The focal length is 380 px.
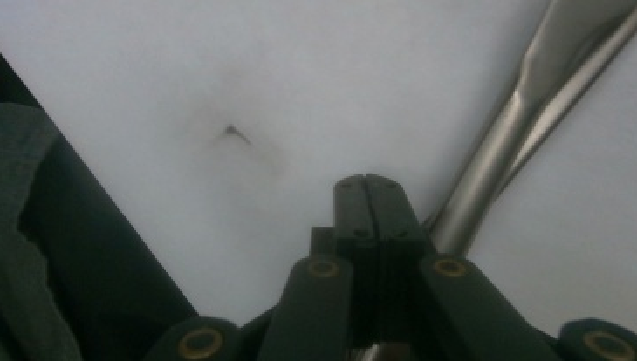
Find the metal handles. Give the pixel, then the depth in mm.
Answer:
(493,154), 104 mm

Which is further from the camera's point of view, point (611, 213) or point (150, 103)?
point (150, 103)

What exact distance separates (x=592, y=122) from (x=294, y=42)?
3.48 inches

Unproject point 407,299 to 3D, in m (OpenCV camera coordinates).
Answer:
(0.017, 0.023, 0.072)

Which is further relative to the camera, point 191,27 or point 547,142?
point 191,27

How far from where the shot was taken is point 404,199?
8.6 centimetres

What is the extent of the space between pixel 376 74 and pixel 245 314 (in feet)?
0.273

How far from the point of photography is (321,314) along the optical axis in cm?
5.6

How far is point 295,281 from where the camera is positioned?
0.065 m

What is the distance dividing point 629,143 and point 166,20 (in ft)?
0.470

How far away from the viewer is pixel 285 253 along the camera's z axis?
0.380ft

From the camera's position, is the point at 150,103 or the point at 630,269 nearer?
the point at 630,269

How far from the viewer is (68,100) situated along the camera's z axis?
5.22 inches

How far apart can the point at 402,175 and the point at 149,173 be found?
8.1cm

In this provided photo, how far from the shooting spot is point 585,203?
0.328 ft

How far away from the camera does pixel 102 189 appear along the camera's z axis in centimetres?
13.1

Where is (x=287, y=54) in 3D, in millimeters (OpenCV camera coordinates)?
(-10, -39, 118)

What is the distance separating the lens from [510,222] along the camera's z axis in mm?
103
